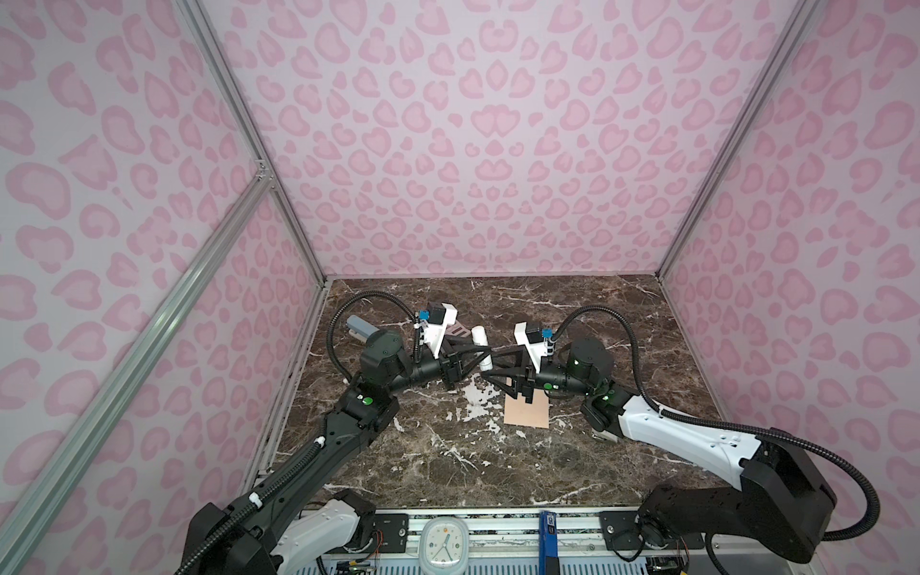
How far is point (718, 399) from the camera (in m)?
0.99
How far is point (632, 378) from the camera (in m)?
0.98
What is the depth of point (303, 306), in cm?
118.3
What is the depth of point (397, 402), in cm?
59.1
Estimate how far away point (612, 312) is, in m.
0.53
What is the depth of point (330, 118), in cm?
87.5
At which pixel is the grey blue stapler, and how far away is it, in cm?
(360, 329), 103.0 cm
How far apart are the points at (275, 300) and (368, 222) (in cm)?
35.2
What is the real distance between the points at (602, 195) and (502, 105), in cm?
38.8
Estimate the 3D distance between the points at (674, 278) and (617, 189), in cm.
41.3
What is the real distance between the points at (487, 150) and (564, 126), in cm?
20.0
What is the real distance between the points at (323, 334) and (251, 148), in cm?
52.5
